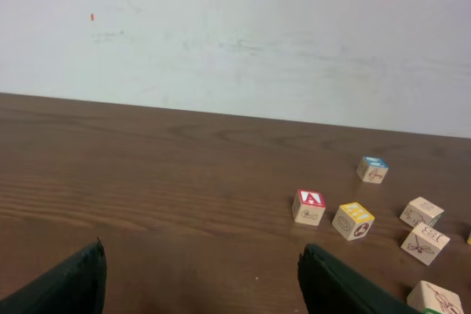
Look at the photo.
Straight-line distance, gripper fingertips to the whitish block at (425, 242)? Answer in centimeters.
I'd put it at 33.1 cm.
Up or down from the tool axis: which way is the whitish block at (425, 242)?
It's down in the gripper's frame.
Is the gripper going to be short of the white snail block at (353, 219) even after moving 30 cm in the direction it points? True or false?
False
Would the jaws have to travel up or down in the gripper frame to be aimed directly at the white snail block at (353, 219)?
Move the gripper down.
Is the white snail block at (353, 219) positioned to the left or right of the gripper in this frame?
Right, I think.
